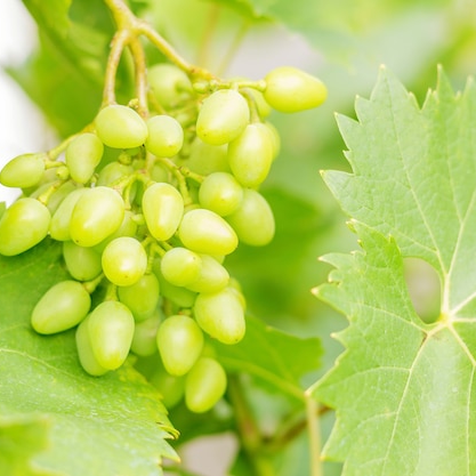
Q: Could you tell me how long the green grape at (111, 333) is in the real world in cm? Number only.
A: 1.9
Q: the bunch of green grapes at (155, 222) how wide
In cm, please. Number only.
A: 9.4
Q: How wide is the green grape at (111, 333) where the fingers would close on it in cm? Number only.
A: 1.2
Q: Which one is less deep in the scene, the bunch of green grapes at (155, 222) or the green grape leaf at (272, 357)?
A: bunch of green grapes
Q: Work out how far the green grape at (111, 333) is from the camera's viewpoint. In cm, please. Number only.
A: 35.6
